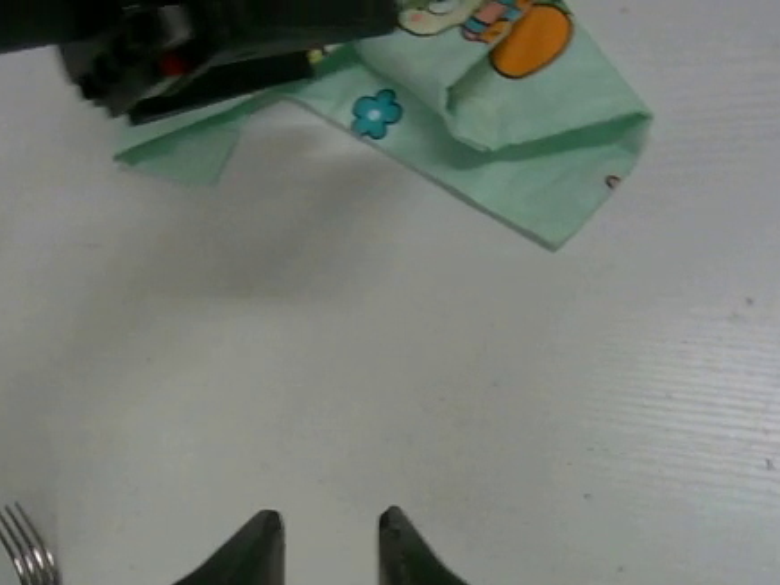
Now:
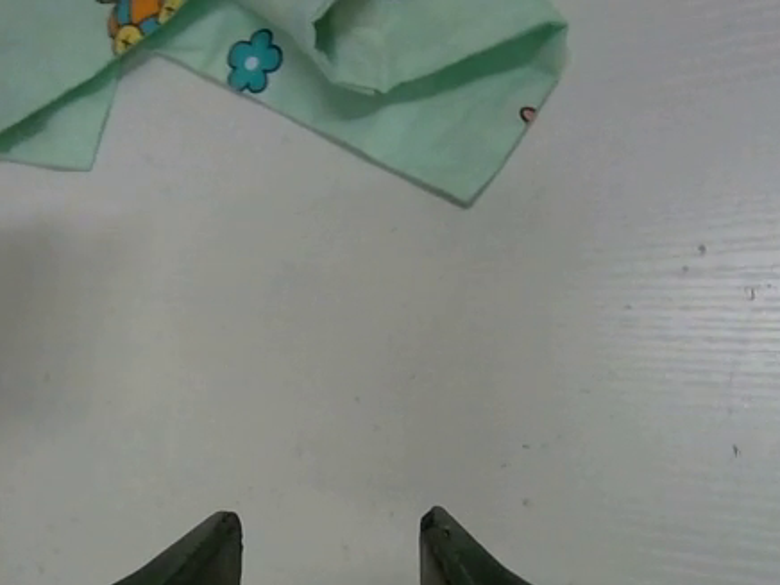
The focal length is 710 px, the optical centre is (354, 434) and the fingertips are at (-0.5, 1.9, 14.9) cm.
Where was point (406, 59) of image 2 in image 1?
[515, 127]
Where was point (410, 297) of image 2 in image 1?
[497, 320]
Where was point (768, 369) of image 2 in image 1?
out of view
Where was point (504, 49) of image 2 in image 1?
[596, 128]
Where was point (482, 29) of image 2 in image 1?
[581, 110]
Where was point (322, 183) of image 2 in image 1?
[427, 220]
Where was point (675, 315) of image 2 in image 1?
[723, 352]
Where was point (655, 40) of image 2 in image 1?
[723, 135]
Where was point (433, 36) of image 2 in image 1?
[540, 111]
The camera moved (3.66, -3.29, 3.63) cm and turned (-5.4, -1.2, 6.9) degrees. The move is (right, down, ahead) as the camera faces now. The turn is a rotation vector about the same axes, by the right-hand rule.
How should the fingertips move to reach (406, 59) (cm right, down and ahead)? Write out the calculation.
Same point in image 1: (515, 127)
Lens distortion: small
Without the rotation = (515, 127) rotated by (5.4, 1.2, -6.9) degrees = (495, 23)
Parallax in x = 495 - 406 = 89 px
Pixels from centre = 495 - 354 = 141 px
Depth = (focal length * move right - pixels from centre * move ahead) / parallax = (710 * 3.66 - 141 * 3.63) / 89 = (2598.6 - 511.83) / 89 = 2086.77 / 89 = 23.4 cm
Right of the camera = (x - centre x) * depth / focal length = (406 - 354) * 23.4 / 710 = 1.7 cm
Down from the camera = (y - centre y) * depth / focal length = (59 - 434) * 23.4 / 710 = -12.4 cm
From the fingertips = (right, down, depth) - fingertips = (1.7, -12.4, 23.4) - (-0.5, 1.9, 14.9) = (2.2, -14.3, 8.5) cm
Would the fingertips close on that exact spot? no
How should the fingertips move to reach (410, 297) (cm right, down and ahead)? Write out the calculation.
Same point in image 1: (497, 320)
Lens distortion: small
Without the rotation = (497, 320) rotated by (5.4, 1.2, -6.9) degrees = (496, 232)
Parallax in x = 496 - 410 = 86 px
Pixels from centre = 496 - 354 = 142 px
Depth = (focal length * move right - pixels from centre * move ahead) / parallax = (710 * 3.66 - 142 * 3.63) / 86 = (2598.6 - 515.46) / 86 = 2083.14 / 86 = 24.2 cm
Right of the camera = (x - centre x) * depth / focal length = (410 - 354) * 24.2 / 710 = 1.9 cm
Down from the camera = (y - centre y) * depth / focal length = (297 - 434) * 24.2 / 710 = -4.7 cm
From the fingertips = (right, down, depth) - fingertips = (1.9, -4.7, 24.2) - (-0.5, 1.9, 14.9) = (2.4, -6.6, 9.3) cm
Would the fingertips close on that exact spot? no
